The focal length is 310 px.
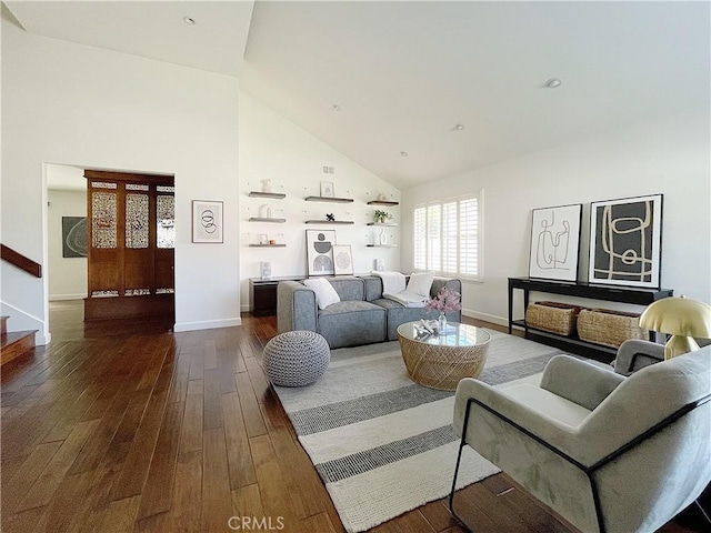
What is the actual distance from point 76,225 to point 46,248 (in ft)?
13.8

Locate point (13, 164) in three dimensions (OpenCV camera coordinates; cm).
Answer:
(-411, -122, 373)

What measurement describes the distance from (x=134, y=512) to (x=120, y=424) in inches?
35.8

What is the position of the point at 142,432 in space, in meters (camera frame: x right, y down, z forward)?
(-1.39, 1.09, 2.03)

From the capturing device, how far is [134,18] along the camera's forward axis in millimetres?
3416

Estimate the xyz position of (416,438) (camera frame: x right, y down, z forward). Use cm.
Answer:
(39, 110, 199)

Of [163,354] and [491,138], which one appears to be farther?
[491,138]

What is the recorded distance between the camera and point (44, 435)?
6.50 feet

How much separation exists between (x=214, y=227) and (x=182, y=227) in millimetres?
427

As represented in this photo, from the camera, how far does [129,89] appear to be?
4.17 meters

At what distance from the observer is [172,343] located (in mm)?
3904

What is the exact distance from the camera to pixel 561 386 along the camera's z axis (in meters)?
1.72

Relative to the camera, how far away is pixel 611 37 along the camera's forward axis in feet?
8.57

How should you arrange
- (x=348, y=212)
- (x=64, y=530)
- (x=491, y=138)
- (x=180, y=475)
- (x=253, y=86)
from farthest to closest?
(x=348, y=212) → (x=253, y=86) → (x=491, y=138) → (x=180, y=475) → (x=64, y=530)

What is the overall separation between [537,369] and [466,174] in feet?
11.8

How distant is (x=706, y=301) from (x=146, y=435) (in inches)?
194

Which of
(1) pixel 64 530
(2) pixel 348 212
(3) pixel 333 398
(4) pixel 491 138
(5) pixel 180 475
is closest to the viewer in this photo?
(1) pixel 64 530

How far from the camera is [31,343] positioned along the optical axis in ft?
11.9

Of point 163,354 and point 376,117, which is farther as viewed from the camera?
point 376,117

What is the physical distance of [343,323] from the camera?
12.3 feet

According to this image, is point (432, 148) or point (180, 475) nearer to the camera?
point (180, 475)

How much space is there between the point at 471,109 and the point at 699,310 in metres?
3.52

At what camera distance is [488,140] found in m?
4.48
